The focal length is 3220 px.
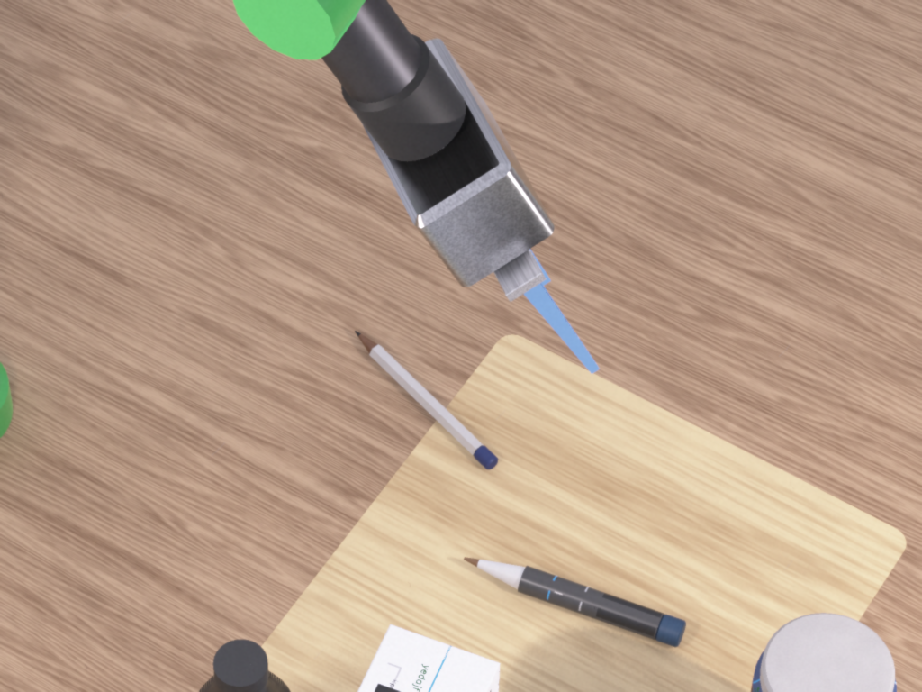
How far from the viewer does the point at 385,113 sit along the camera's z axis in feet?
4.91

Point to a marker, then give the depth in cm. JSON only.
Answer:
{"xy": [587, 601], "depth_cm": 197.1}

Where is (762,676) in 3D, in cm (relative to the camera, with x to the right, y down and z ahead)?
(16.9, 18.5, 180.5)

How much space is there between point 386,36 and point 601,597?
593 millimetres

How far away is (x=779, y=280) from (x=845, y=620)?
14.75 inches

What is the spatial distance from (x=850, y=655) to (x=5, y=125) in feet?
2.42

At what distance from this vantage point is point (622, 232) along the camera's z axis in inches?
85.11

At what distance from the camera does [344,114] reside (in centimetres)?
221.9

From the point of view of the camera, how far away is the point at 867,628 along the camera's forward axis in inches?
71.63

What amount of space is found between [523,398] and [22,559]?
1.104ft

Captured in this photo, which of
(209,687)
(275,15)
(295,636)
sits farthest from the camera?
(295,636)

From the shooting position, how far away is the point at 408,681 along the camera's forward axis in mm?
1752

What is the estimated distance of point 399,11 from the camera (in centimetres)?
227.6

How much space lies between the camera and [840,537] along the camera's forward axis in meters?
2.02

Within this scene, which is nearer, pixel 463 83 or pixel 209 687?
pixel 463 83

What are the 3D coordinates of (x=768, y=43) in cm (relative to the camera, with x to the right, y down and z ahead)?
(21.6, -21.2, 226.4)

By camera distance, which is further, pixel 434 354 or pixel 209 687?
pixel 434 354

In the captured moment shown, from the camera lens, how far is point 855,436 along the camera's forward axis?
2.07 meters
